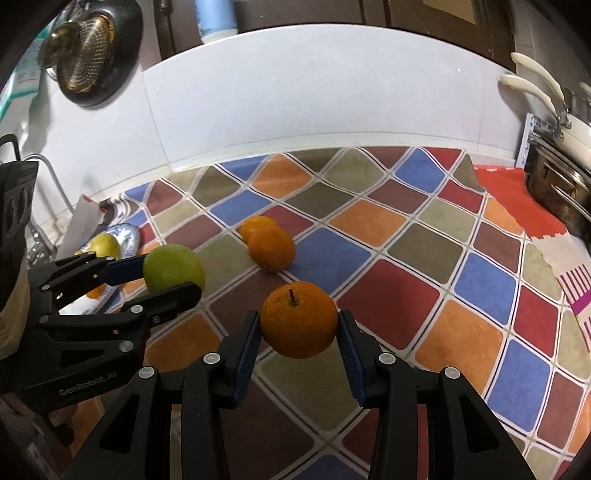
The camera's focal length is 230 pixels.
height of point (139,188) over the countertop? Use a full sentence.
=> Relative to the countertop, the height of point (139,188) is 40 millimetres.
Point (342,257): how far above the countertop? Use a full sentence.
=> Relative to the countertop, the height of point (342,257) is 0 millimetres.
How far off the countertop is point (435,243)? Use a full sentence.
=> Measured up from the countertop, point (435,243) is at 0 millimetres.
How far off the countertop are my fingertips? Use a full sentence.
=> The tool tip's height over the countertop is 40 millimetres.
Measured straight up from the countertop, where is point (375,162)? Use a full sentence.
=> Relative to the countertop, the height of point (375,162) is 24 millimetres.
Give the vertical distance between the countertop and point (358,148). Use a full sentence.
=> Relative to the countertop, the height of point (358,148) is 43 millimetres.
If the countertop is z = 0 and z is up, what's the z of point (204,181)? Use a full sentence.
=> Measured up from the countertop, point (204,181) is at 23 millimetres.
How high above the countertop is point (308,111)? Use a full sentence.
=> Relative to the countertop, the height of point (308,111) is 99 millimetres.
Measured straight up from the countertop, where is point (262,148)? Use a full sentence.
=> Point (262,148) is 49 millimetres above the countertop.
